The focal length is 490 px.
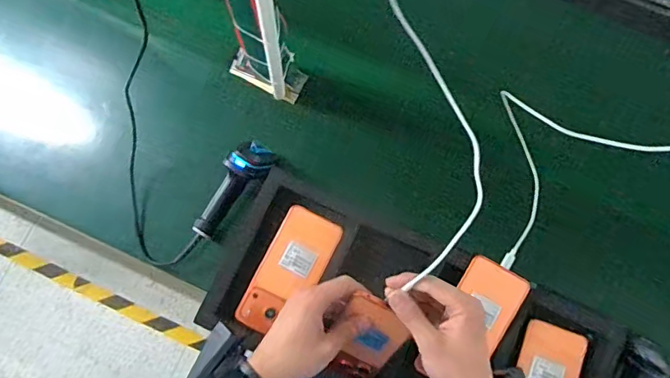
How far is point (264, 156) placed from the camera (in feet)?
2.408

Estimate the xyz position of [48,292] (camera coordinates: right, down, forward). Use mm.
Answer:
(-873, 316, 1482)

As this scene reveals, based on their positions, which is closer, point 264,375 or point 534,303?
point 264,375

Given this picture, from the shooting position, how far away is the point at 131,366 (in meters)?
1.445

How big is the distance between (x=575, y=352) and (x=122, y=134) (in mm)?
733

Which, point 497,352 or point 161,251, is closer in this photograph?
point 497,352

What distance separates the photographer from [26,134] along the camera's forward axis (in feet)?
2.790

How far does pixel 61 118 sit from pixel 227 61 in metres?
0.314

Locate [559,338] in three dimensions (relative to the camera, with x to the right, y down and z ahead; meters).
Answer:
(0.279, 0.185, 0.606)

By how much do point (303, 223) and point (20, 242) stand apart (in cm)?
129.3

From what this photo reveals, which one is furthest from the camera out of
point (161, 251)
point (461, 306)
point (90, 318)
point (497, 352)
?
point (90, 318)

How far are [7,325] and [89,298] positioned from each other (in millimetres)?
232

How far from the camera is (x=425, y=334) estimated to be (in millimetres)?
463

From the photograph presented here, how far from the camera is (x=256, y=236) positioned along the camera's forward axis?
2.071ft

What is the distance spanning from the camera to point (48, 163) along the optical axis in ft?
2.628

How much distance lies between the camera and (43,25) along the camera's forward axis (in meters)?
0.847

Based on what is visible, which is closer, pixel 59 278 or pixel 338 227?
pixel 338 227

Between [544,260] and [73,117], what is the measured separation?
81.2 cm

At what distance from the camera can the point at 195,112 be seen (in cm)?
81.7

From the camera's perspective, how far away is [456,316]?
45.9 centimetres

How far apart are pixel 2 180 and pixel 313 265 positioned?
1.801 feet

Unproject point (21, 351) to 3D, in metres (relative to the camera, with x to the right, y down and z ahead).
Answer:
(-0.924, 0.478, 1.438)

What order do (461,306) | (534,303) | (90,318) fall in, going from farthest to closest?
1. (90,318)
2. (534,303)
3. (461,306)
